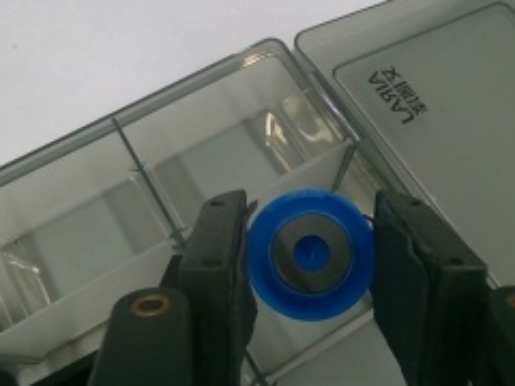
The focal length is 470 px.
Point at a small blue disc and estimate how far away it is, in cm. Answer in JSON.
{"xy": [318, 258], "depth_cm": 9.0}
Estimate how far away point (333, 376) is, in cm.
16.6
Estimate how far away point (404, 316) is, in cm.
8.0
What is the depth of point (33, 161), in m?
0.150
